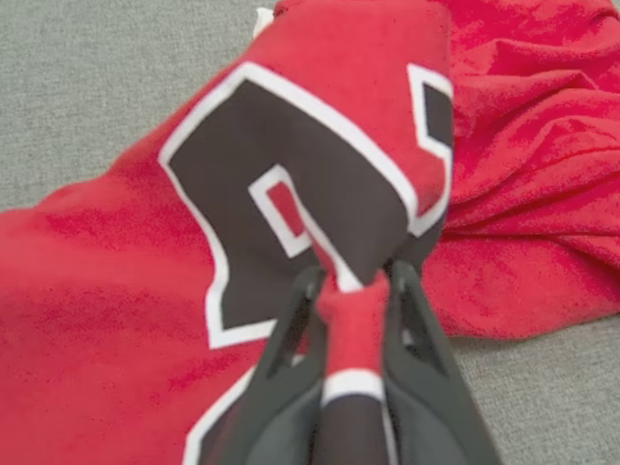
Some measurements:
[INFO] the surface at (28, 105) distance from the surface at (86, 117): 2.5 centimetres
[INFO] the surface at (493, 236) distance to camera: 20.9 centimetres
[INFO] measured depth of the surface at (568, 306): 19.9 centimetres
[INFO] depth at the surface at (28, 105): 25.8 centimetres
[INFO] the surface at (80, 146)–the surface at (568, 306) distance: 18.6 centimetres
